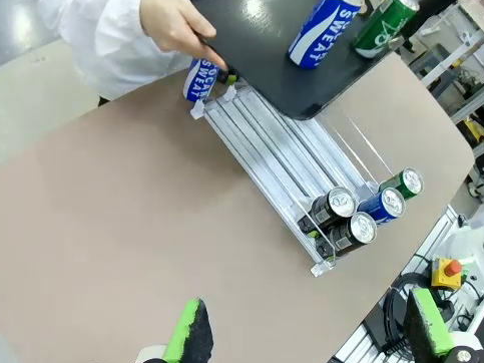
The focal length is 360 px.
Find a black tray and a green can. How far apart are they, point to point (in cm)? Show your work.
Black tray: at (257, 6), depth ≈ 57.0 cm
Green can: at (408, 182), depth ≈ 61.4 cm
Gap in the image plane ≈ 40.5 cm
Depth gap = 61.4 − 57.0 = 4.4 cm
Distance = √(gap in the image plane² + depth gap²) = √(40.5² + 4.4²) = 40.7 cm
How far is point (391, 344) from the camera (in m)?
0.80
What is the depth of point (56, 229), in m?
0.48
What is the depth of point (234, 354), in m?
0.53
